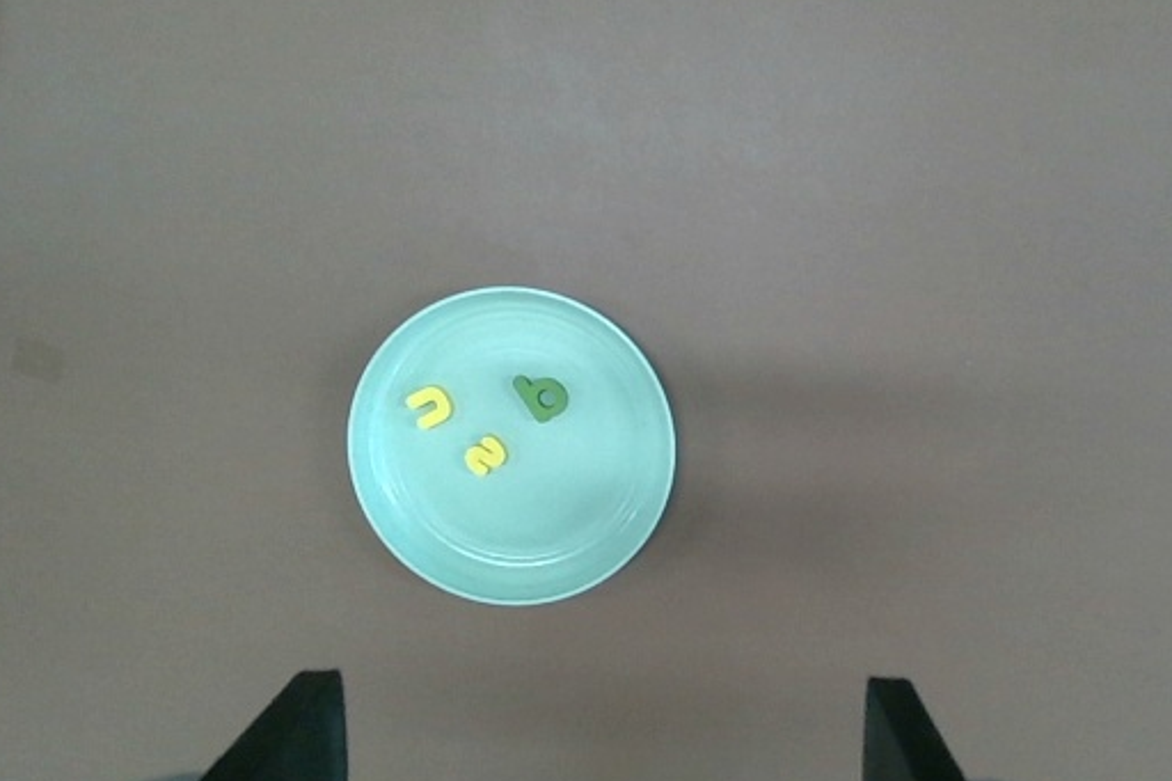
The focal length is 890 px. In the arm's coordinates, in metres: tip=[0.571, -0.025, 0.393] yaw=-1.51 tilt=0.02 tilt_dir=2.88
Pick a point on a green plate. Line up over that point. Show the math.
Green plate: pixel (513, 445)
Spot straight below the gripper: (652, 390)
Offset right in the image ≈ -0.087 m
Offset up in the image ≈ -0.037 m
Image right, in the arm's axes = (cos(yaw), sin(yaw)) = (cos(-1.51), sin(-1.51)) = (0.061, -0.998)
Image up, in the arm's axes = (-sin(yaw), cos(yaw)) = (0.998, 0.061)
Move = offset right × image right + offset up × image up = -0.087 × (0.061, -0.998) + (-0.037) × (0.998, 0.061) = (-0.042, 0.085) m
Target = tip + move = (0.571, -0.025) + (-0.042, 0.085) = (0.529, 0.060) m
Length of the move = √((-0.042)² + 0.085²) = 0.095 m
Lined up before the move (within 0.02 m)? 0.095 ≥ 0.02, so no
